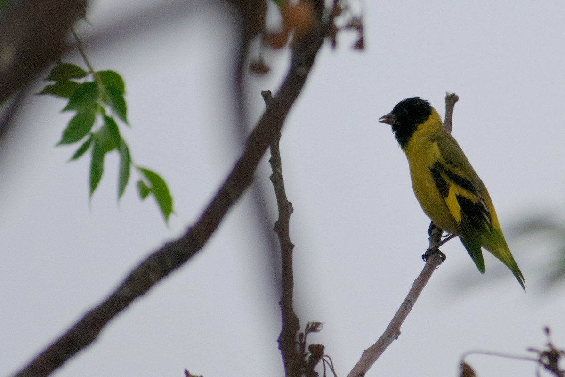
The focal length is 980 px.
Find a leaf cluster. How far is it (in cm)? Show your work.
Pixel: (102, 127)
Edge pixels: (60, 63), (165, 220)
Size in pixels = sqrt((165 - 60)^2 + (220 - 63)^2) = 189 px
Real size: about 9.8 cm
Distance = focal length * real size / size in pixels = 980 * 9.8 / 189 = 50.8 cm
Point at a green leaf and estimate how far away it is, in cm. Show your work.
Pixel: (96, 164)
Edge pixels: (91, 197), (97, 134)
Size in pixels = sqrt((97 - 91)^2 + (197 - 134)^2) = 63 px
Real size: about 3.4 cm
Distance = focal length * real size / size in pixels = 980 * 3.4 / 63 = 52.9 cm
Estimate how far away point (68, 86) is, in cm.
50.3
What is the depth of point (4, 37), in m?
0.36
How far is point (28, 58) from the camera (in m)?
0.37
